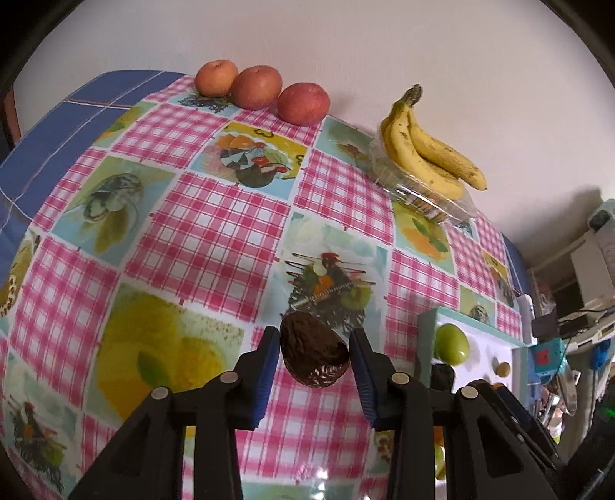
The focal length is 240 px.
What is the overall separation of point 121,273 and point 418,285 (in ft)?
0.994

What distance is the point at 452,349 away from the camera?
0.666ft

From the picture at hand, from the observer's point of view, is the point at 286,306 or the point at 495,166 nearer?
the point at 286,306

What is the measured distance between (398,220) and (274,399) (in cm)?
25.2

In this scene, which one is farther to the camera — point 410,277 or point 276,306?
point 410,277

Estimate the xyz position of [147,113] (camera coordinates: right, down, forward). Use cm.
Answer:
(-23.1, -22.2, 21.6)

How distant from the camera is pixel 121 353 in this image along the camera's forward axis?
128mm

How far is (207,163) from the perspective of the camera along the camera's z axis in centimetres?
21.8

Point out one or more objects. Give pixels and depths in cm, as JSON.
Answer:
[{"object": "small brown avocado", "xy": [312, 356], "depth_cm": 11.0}, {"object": "green fruit", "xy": [452, 343], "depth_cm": 20.4}, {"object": "checked tablecloth", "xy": [215, 246], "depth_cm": 19.2}, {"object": "bananas", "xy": [427, 146], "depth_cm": 26.9}]

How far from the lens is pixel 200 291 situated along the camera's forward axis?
173 mm

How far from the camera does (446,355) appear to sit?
0.679 feet

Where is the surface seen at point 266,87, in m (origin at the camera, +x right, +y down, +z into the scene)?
(-0.065, -0.262, 0.259)

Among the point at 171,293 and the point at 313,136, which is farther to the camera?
the point at 313,136

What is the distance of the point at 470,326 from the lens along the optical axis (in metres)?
0.248

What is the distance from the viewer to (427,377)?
18.5cm

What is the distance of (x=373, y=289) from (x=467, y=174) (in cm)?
25.1

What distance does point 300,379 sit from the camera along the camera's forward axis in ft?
0.378

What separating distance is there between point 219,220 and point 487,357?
1.298 ft
